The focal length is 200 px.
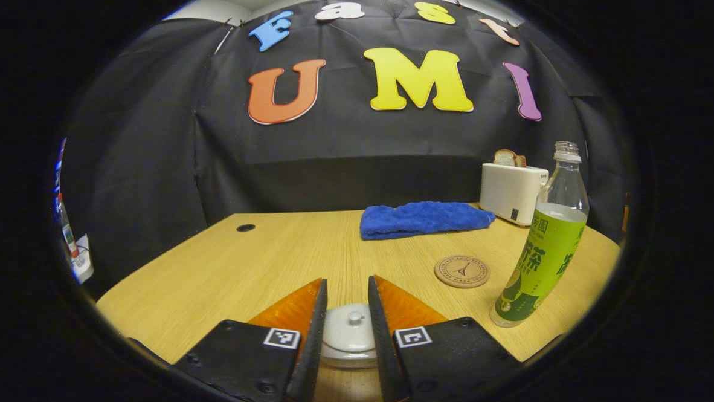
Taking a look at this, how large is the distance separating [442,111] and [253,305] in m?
0.656

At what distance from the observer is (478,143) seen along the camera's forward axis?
47.6 cm

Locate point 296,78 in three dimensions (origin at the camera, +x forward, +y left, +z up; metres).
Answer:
(0.514, 0.198, 0.481)

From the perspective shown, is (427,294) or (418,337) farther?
(427,294)

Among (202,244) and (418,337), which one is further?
(202,244)

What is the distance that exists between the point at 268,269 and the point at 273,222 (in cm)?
25.7

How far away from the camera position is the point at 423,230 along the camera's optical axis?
363 millimetres

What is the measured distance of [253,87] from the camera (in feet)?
1.726

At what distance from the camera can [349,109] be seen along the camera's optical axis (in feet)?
1.673

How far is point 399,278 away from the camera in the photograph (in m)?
0.238

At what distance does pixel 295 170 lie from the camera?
21.60 inches

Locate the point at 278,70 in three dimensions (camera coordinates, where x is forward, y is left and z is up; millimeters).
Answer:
(515, 281, 554)

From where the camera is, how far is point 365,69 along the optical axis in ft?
1.589

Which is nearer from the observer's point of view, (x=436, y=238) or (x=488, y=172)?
(x=436, y=238)

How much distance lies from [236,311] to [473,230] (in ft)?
1.455

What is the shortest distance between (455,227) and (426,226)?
6.4 cm

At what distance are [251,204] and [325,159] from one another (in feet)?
1.047

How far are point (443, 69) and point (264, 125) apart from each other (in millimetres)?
634

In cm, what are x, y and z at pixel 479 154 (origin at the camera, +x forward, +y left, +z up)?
(48.2, -37.3, 15.8)

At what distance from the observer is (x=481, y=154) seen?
1.578ft

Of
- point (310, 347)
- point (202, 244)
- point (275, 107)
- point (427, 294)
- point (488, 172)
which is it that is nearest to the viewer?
point (310, 347)

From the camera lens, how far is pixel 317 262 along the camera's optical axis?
0.959ft

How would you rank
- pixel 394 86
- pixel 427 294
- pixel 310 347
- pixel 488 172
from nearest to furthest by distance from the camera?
pixel 310 347 < pixel 427 294 < pixel 488 172 < pixel 394 86
